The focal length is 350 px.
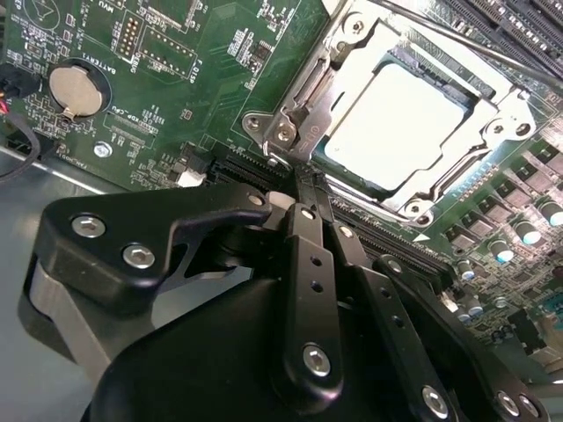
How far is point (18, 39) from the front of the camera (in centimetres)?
13.0

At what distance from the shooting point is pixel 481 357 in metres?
0.09

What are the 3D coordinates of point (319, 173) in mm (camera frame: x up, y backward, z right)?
(16, -152, 17)

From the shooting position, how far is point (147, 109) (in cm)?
14.4

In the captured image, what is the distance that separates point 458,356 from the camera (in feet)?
0.30

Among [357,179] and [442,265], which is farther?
[442,265]

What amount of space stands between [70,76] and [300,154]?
0.09 meters

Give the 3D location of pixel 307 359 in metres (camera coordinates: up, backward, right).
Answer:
(-0.027, -0.062, 0.005)

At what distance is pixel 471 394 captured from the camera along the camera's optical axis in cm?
8.1

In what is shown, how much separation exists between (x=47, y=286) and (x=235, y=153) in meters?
0.10

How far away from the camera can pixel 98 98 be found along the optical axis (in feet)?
0.44

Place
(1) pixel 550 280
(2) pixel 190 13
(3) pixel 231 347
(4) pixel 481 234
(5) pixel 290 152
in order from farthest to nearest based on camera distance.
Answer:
(1) pixel 550 280
(4) pixel 481 234
(5) pixel 290 152
(2) pixel 190 13
(3) pixel 231 347

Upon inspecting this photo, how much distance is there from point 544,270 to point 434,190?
91 millimetres

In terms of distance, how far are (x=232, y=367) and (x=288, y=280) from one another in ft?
0.08

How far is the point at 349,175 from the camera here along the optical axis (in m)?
0.15

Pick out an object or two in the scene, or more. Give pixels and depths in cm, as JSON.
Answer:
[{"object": "cpu cover", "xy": [312, 115], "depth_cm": 13.4}, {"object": "motherboard", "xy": [177, 79], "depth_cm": 13.6}]

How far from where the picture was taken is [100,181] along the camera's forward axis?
0.17 metres

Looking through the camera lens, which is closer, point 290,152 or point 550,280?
point 290,152
